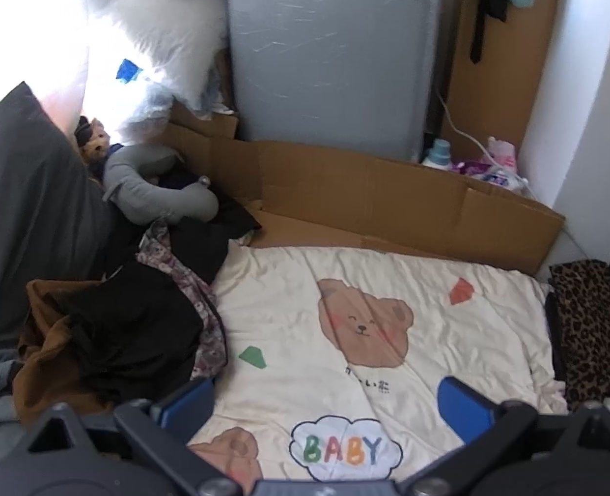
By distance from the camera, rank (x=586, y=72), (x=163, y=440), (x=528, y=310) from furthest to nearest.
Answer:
(x=528, y=310), (x=586, y=72), (x=163, y=440)

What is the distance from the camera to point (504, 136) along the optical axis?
0.88 metres

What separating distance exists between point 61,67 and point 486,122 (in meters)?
1.04

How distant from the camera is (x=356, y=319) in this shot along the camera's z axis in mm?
700

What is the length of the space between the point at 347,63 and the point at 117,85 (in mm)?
615

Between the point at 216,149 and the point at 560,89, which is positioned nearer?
the point at 560,89

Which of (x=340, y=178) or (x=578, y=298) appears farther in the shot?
(x=340, y=178)

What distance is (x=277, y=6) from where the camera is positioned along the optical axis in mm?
644

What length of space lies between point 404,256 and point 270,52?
0.55m

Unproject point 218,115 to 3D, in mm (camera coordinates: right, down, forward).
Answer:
(-201, -311, 801)

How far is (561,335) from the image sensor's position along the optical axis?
59.6 centimetres

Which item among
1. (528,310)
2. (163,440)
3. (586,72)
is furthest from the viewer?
(528,310)

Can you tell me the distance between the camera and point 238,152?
2.859 feet

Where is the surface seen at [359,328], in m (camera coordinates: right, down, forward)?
(0.104, 0.153, 0.684)

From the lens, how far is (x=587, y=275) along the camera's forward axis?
2.127 ft

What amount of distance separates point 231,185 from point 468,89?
675mm

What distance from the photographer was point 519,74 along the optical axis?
755 mm

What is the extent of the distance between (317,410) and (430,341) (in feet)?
0.84

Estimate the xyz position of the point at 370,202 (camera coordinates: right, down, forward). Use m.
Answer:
(0.150, -0.107, 0.845)

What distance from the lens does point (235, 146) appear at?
33.81 inches

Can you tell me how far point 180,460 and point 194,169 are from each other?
93.5cm

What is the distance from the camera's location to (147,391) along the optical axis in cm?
51.4

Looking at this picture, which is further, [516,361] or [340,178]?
[340,178]
